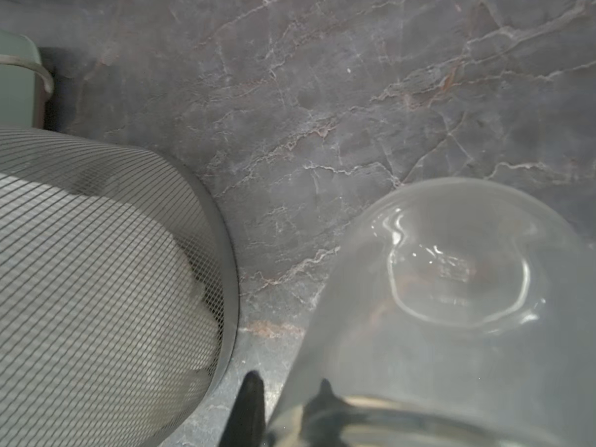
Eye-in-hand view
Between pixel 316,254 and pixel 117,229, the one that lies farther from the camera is pixel 316,254.
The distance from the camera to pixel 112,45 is 28.8 cm.
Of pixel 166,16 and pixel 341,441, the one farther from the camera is pixel 166,16.
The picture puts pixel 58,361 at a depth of 13.4 cm.
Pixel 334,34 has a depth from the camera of 19.1 cm.
